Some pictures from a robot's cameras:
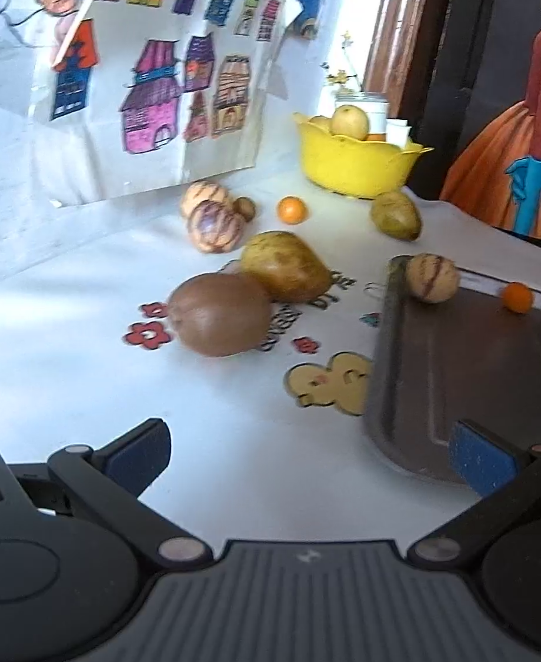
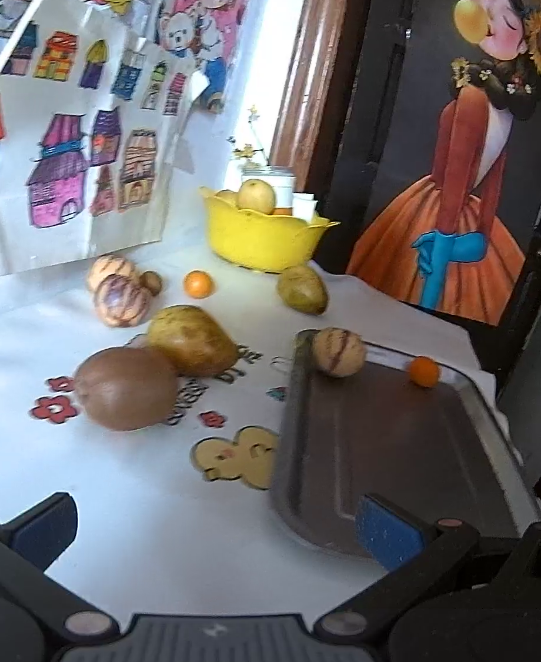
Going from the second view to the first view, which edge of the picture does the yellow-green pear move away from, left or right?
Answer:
left
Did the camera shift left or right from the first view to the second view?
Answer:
right
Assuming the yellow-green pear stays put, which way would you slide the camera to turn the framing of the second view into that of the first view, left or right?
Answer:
left
